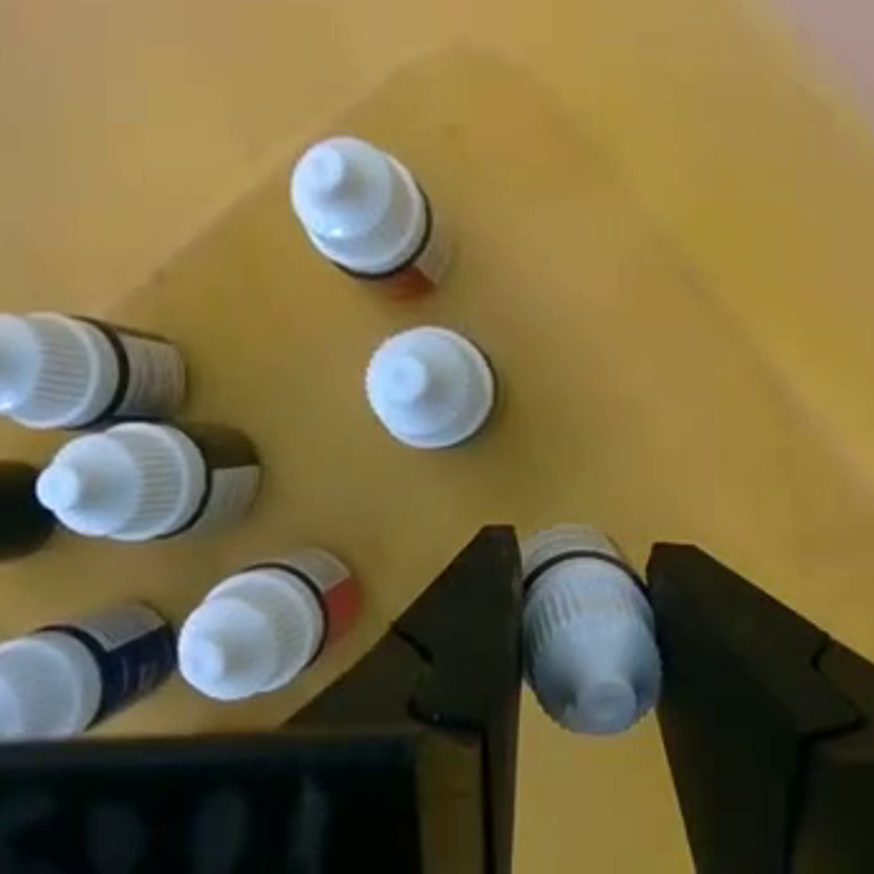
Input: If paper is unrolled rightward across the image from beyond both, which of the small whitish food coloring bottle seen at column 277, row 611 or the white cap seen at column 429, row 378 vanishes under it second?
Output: the white cap
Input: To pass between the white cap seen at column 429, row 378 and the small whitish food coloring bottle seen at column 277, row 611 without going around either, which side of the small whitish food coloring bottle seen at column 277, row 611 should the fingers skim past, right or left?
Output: right
